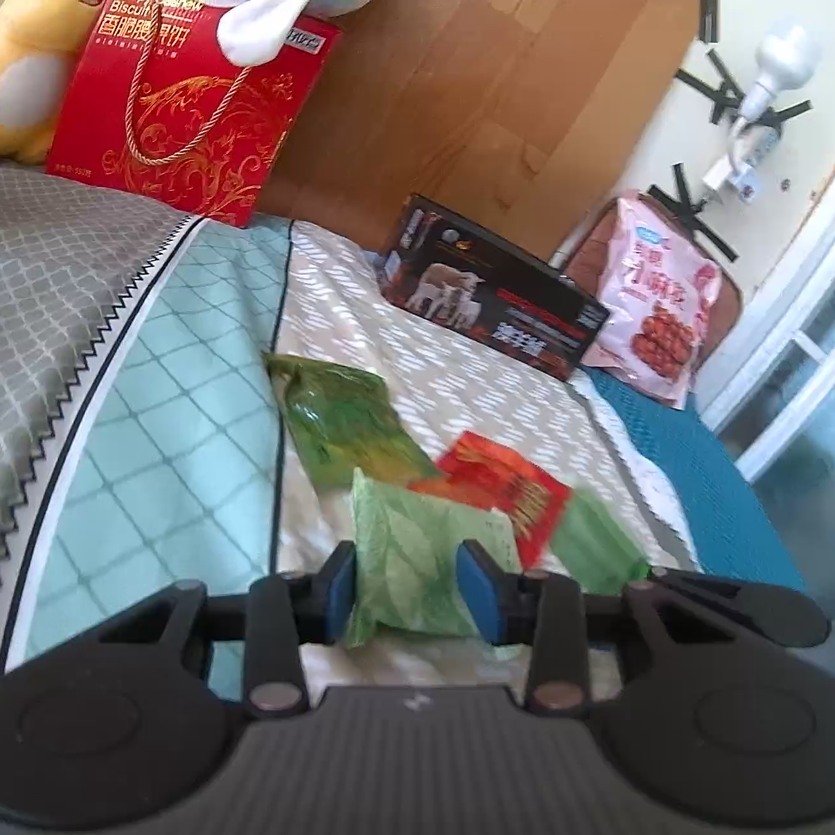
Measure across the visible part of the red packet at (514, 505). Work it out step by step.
Physical size ~ 6.8 cm
Edge pixels: (443, 454), (554, 533)
Size in the image = sqrt((554 - 443)**2 + (533 - 454)**2) = 136 px
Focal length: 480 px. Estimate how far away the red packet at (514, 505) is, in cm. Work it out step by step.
Depth = focal length * physical size / size in the image = 480 * 6.8 / 136 = 24.0 cm
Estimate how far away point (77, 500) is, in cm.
12.6
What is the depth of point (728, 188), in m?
0.479
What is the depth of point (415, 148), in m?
0.438
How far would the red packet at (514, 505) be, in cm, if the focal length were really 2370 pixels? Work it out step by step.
Depth = focal length * physical size / size in the image = 2370 * 6.8 / 136 = 118.5 cm
